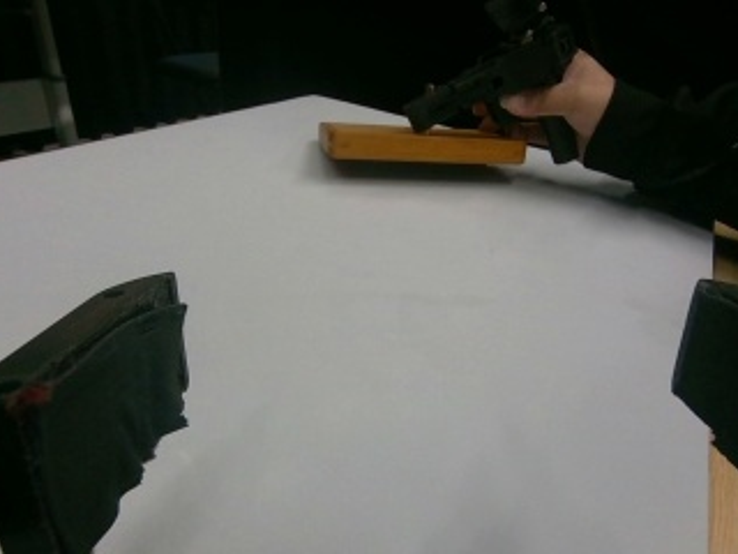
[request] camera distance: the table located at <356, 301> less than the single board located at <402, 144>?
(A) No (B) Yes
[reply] B
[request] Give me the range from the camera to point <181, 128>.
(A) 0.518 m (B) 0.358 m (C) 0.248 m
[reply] A
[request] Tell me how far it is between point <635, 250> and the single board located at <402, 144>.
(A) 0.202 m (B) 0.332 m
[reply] A
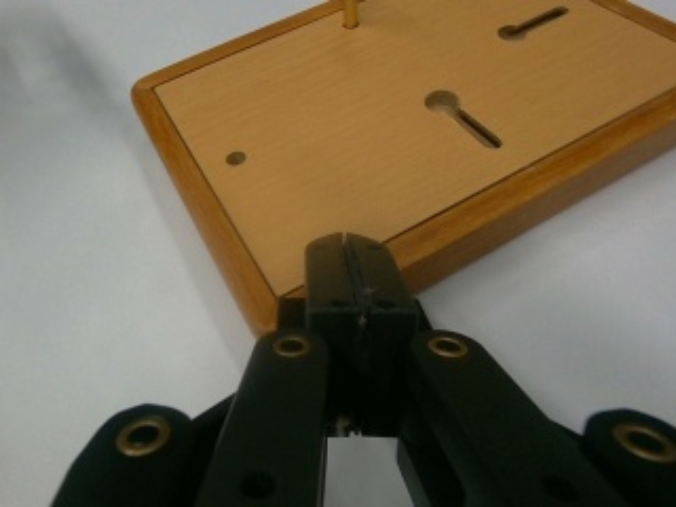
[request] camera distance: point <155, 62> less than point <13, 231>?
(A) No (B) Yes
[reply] A
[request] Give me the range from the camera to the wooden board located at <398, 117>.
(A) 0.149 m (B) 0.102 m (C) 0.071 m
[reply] A
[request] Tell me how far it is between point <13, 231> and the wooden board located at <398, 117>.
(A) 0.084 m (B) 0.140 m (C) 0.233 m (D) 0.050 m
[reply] B
